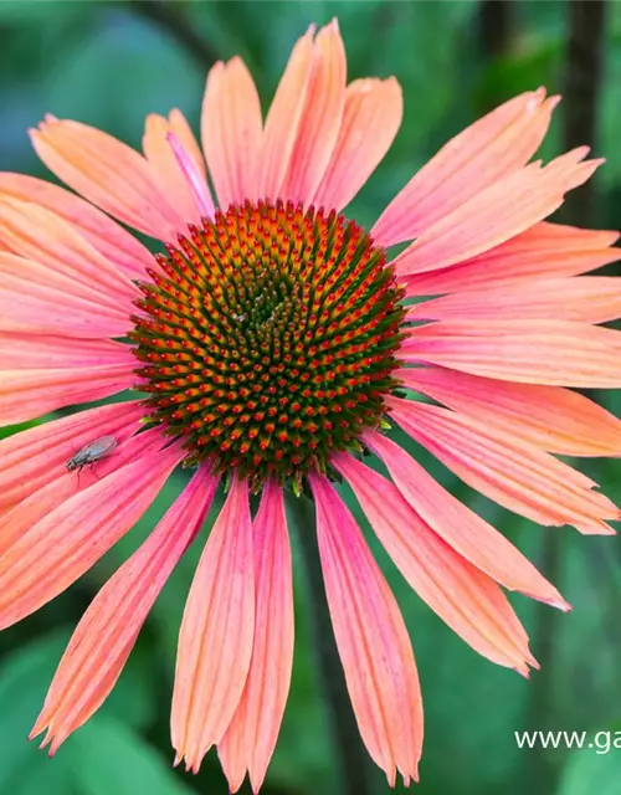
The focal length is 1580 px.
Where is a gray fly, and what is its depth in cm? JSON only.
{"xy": [92, 452], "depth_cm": 18.5}
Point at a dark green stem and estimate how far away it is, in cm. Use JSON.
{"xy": [329, 656], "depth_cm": 19.5}
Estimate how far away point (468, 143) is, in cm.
19.8
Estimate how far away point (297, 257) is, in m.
0.196
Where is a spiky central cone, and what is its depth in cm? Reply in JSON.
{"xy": [268, 339], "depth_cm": 19.1}
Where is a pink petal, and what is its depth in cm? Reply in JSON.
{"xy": [369, 639], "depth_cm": 17.3}
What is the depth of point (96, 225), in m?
0.206
